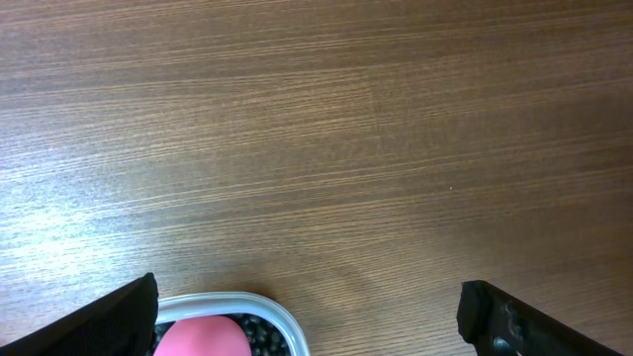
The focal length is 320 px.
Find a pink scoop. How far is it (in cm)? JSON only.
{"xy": [208, 335], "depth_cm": 20.2}
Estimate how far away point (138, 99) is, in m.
0.277
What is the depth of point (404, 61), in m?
0.285
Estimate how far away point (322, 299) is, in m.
0.268
